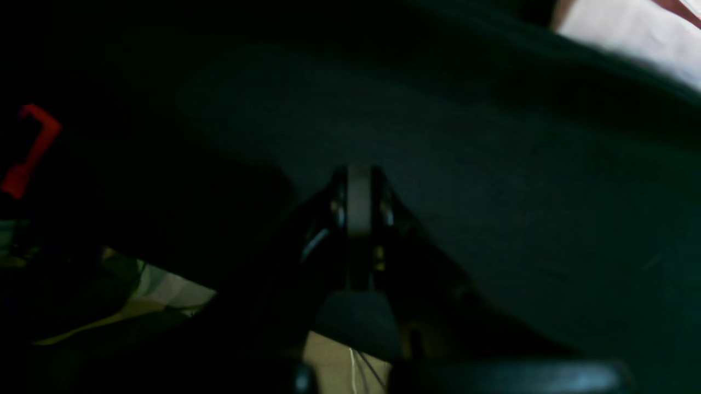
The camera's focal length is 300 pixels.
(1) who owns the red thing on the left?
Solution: can't tell from the photo
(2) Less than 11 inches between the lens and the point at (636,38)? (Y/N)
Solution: Y.
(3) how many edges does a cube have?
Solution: 12 edges
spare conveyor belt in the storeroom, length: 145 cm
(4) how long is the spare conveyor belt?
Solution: The spare conveyor belt is 145 cm long.
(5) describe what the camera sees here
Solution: A dark gripper hangs over a dark, mostly bare surface, with something red at the left, a pale item in the top right corner, and a bit of light floor with cables below.
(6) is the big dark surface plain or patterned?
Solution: plain, no obvious pattern
